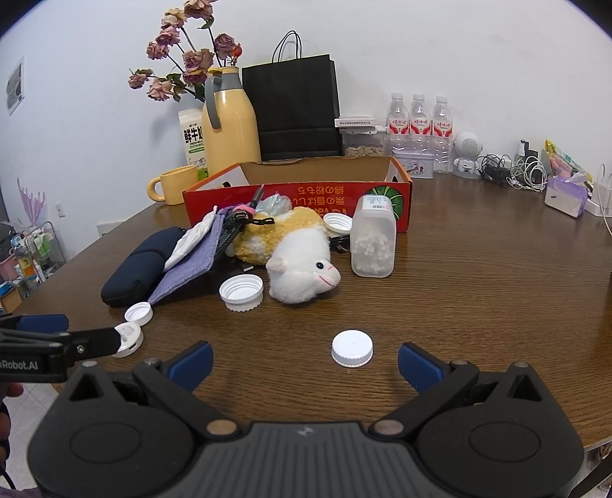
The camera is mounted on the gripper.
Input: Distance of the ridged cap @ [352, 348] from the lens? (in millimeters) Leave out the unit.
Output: 192
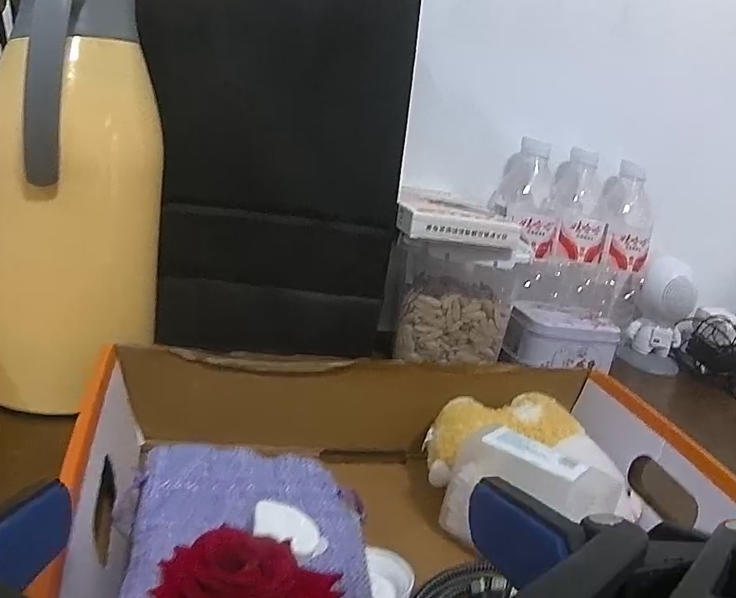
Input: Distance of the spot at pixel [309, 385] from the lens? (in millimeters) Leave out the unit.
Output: 372
